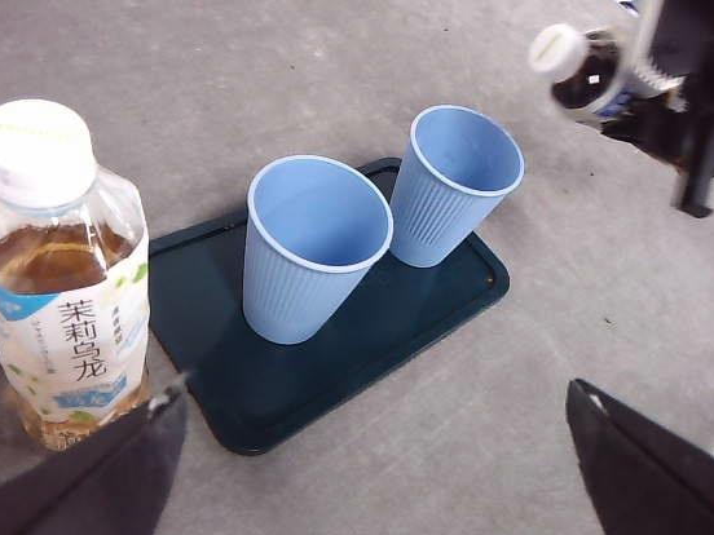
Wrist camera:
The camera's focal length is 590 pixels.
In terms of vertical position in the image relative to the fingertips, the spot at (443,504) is further down.
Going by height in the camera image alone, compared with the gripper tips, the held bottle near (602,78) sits higher.
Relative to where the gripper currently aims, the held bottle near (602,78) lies 14 centimeters to the right and 5 centimeters up.
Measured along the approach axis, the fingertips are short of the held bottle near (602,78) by 29 centimeters.
